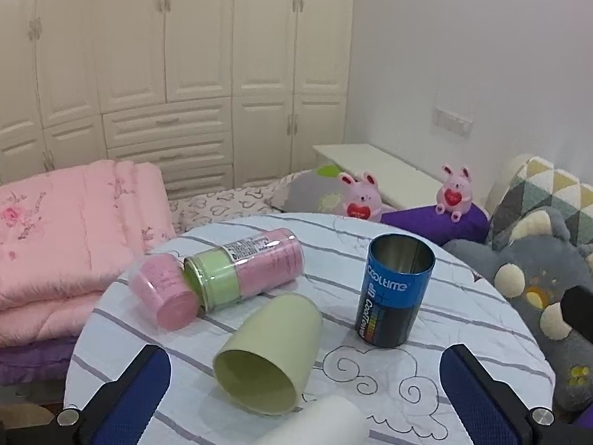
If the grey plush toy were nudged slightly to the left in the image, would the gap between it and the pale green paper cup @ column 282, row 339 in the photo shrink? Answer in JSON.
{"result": "yes"}
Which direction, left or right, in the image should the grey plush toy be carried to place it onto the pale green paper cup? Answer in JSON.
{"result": "left"}
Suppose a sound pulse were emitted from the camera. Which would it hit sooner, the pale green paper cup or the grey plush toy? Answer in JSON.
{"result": "the pale green paper cup"}
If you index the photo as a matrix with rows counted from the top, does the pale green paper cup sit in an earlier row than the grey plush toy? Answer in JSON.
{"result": "no"}
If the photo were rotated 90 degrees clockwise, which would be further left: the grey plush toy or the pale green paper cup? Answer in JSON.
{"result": "the pale green paper cup"}
